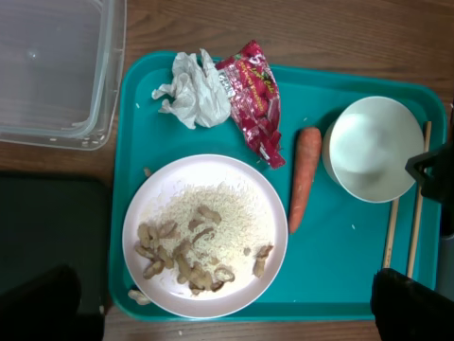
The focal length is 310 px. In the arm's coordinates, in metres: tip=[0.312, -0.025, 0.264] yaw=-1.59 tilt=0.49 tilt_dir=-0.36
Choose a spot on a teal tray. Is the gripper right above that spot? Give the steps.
Teal tray: pixel (334, 247)
Going straight down, the gripper lands at: (186, 201)
Error right in the image: about 0.188 m
Error up in the image: about -0.061 m
Image right, in the arm's axes = (cos(yaw), sin(yaw)) = (cos(-1.59), sin(-1.59)) = (-0.019, -1.000)
Image up, in the arm's axes = (-sin(yaw), cos(yaw)) = (1.000, -0.019)
Move = error right * image right + error up * image up = 0.188 * (-0.019, -1.000) + (-0.061) * (1.000, -0.019) = (-0.065, -0.187) m
Target = tip + move = (0.312, -0.025) + (-0.065, -0.187) = (0.247, -0.212) m
Distance to move = sqrt((-0.065)^2 + (-0.187)^2) = 0.198 m
Lined up (within 0.02 m)? 0.198 >= 0.02, so no
